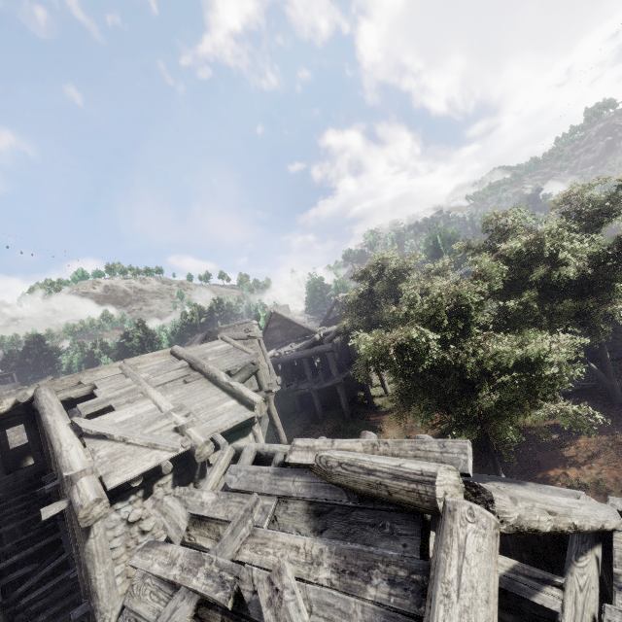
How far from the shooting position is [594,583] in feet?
15.2

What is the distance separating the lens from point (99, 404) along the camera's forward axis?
33.0 ft

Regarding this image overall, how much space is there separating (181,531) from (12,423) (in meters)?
15.9

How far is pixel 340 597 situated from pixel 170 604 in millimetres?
2342

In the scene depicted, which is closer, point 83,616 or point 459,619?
point 459,619

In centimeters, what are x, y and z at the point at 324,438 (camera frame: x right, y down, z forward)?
(19, 190, 462)

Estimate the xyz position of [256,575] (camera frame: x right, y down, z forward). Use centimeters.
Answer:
(-60, 290, 341)

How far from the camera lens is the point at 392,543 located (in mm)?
3027

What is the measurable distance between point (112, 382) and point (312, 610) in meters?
11.1

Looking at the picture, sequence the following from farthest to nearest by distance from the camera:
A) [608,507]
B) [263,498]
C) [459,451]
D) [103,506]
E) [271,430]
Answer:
[271,430]
[103,506]
[608,507]
[263,498]
[459,451]

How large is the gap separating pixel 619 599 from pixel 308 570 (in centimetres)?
469

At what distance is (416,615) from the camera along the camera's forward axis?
2527mm

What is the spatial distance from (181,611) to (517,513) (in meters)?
3.87

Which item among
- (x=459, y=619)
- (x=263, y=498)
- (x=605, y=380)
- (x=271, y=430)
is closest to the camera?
(x=459, y=619)

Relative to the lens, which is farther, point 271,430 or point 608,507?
point 271,430

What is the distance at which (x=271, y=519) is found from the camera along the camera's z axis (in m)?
4.00

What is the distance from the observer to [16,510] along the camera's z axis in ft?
41.8

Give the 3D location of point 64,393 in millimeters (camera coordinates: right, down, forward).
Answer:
(-11567, 3856, 14602)

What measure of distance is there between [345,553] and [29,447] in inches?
733

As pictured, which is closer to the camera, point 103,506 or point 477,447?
point 103,506

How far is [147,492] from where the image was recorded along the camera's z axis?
792 cm

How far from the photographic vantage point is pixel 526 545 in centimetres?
707

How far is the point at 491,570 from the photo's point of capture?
237cm
